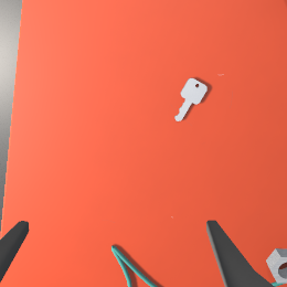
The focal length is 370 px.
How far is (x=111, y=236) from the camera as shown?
433 millimetres

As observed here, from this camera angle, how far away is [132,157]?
1.329ft

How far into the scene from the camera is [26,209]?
42.1 cm

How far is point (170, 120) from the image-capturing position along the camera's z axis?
0.39m

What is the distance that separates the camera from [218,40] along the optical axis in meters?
0.37

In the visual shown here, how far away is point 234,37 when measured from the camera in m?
0.37
